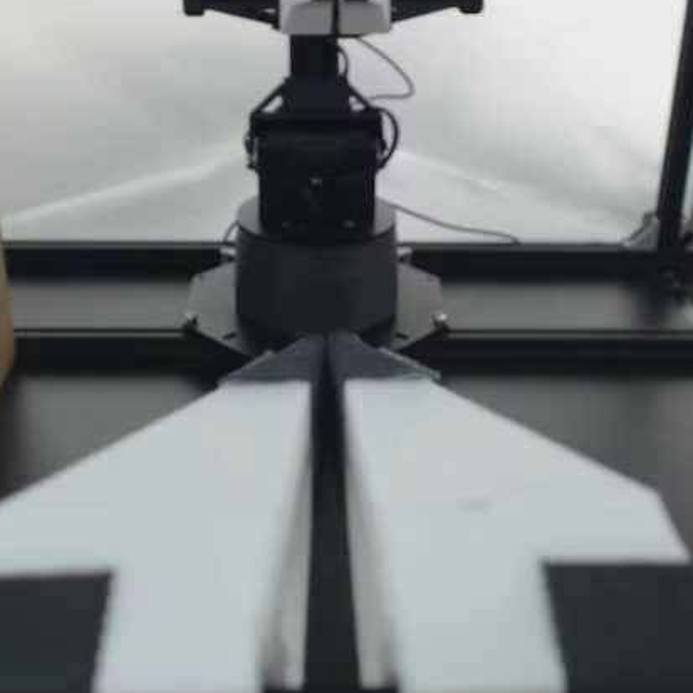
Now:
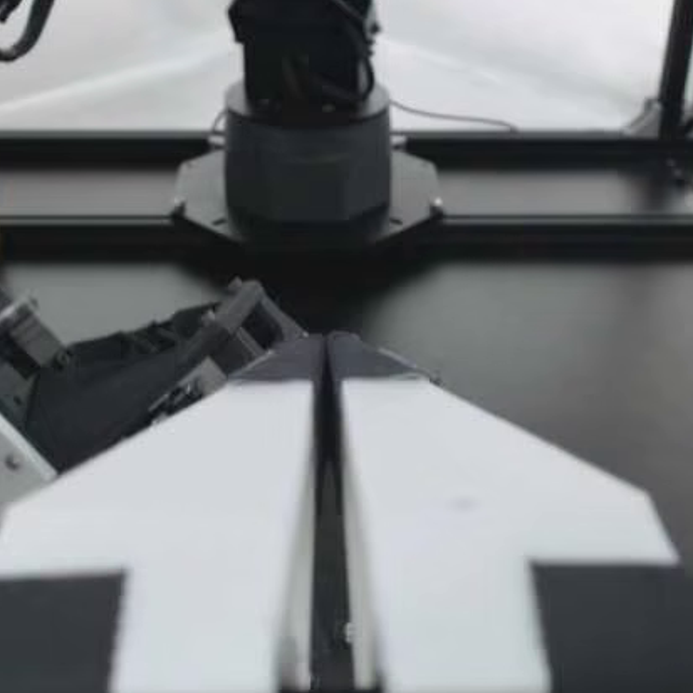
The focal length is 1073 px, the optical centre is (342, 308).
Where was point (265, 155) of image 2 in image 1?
[275, 272]
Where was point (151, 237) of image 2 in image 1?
[162, 350]
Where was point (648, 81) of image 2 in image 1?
[646, 194]
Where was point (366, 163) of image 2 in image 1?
[374, 279]
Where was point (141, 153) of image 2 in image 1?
[154, 263]
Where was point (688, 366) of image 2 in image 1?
[688, 485]
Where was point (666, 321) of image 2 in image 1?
[667, 438]
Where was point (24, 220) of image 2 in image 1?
[39, 333]
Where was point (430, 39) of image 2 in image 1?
[435, 150]
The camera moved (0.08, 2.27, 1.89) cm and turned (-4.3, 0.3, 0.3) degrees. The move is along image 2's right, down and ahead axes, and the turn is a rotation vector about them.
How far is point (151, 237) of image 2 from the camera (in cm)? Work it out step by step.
Match in image 1: (162, 350)
Lens distortion: small
Corrected for the turn = (162, 350) rotated by (4.3, -0.3, -0.3) degrees = (156, 270)
Parallax in y = 270 − 237 = 33 px
Pixels from centre = 270 − 308 = -38 px
Depth = (focal length × move down − pixels from centre × move ahead) / parallax = (1073 × 2.27 − (-38) × 1.89) / 33 = (2435.71 − (-71.82)) / 33 = 2507.53 / 33 = 76.0 cm
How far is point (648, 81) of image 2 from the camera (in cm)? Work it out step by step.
Match in image 1: (646, 194)
Lens distortion: small
Corrected for the turn = (646, 194) rotated by (4.3, -0.3, -0.3) degrees = (642, 110)
Parallax in y = 110 − 81 = 29 px
Pixels from centre = 110 − 308 = -198 px
Depth = (focal length × move down − pixels from centre × move ahead) / parallax = (1073 × 2.27 − (-198) × 1.89) / 29 = (2435.71 − (-374.22)) / 29 = 2809.93 / 29 = 96.9 cm
